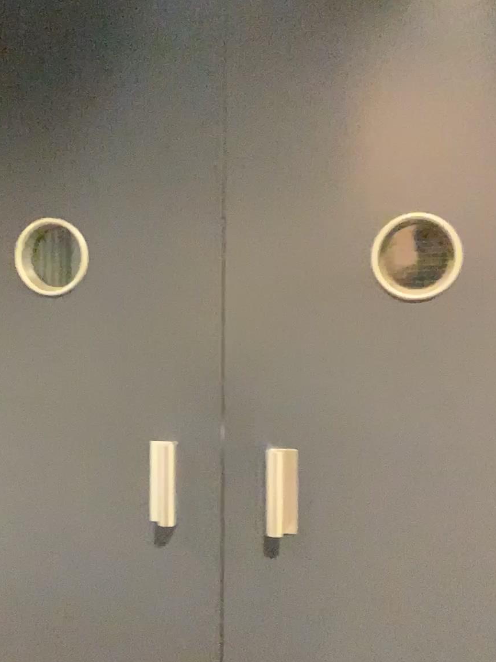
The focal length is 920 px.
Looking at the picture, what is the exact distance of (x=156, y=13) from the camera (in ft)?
7.12

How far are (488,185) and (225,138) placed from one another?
0.60 m

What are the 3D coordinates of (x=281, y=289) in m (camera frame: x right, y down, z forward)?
(0.08, -0.10, 2.14)

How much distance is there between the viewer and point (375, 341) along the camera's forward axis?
2.10 metres

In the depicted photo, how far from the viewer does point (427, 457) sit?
6.85 ft

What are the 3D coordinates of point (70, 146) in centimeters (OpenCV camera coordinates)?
(-43, -45, 223)

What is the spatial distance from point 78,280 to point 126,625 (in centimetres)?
87

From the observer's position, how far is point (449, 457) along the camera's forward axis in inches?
81.8

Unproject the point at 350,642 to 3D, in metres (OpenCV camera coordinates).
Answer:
(0.24, 0.73, 2.15)

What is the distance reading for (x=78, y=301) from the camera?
2250mm

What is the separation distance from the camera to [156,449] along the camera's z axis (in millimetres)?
2203

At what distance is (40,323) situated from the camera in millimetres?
2275

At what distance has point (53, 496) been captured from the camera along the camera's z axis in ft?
7.54

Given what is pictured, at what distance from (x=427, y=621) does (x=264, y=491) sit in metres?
0.47

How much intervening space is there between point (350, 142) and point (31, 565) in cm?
131

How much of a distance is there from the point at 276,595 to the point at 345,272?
2.56ft

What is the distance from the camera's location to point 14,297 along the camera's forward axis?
2.29 m
